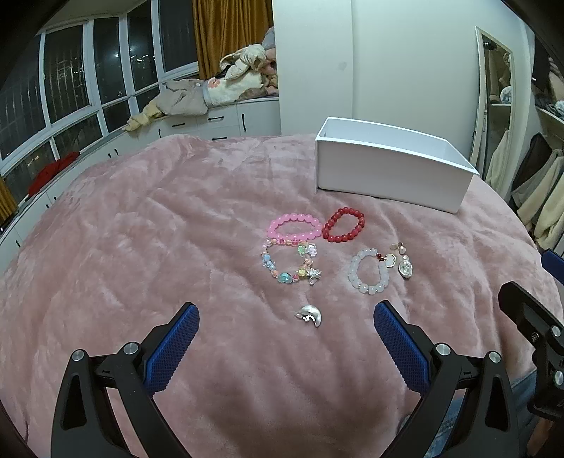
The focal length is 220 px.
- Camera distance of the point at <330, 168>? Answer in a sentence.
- The camera sees the point at <330, 168> at a depth of 0.341 m.
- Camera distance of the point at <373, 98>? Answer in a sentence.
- The camera sees the point at <373, 98> at a depth of 0.934 m.
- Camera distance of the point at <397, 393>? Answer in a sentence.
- The camera sees the point at <397, 393> at a depth of 0.144 m.
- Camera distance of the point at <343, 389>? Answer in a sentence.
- The camera sees the point at <343, 389> at a depth of 0.157 m.
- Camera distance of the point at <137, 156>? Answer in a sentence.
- The camera sees the point at <137, 156> at a depth of 0.494 m.
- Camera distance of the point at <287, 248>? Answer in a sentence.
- The camera sees the point at <287, 248> at a depth of 0.291 m.
